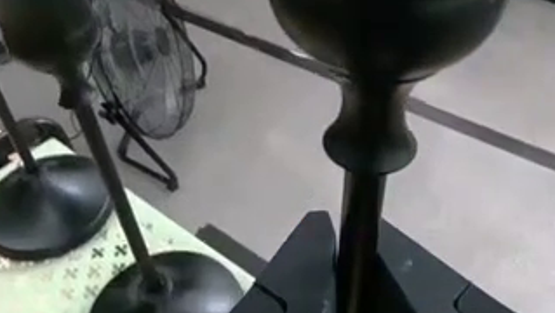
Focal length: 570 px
- How much deeper does point x=522, y=143 sit in the image than point x=401, y=253 (m)? Answer in a sentence.
- Point x=522, y=143 sits deeper in the scene than point x=401, y=253, by 1.69 m.
- How much deeper does point x=28, y=94 sit in the image than point x=468, y=199 (m)? Answer in a sentence.
- Point x=28, y=94 sits deeper in the scene than point x=468, y=199, by 0.47 m.
- How much deeper does point x=195, y=33 sit in the image than point x=421, y=284 (m)? Answer in a sentence.
- Point x=195, y=33 sits deeper in the scene than point x=421, y=284, by 2.34 m.
- please estimate depth for point x=200, y=216
(in m) Answer in a sentence.
- The depth of point x=200, y=216 is 1.65 m.
- How far does point x=522, y=143 sit from point x=195, y=33 (m)? Answer in a sentence.
- The Euclidean distance from point x=195, y=33 to point x=522, y=143 measures 1.39 m.
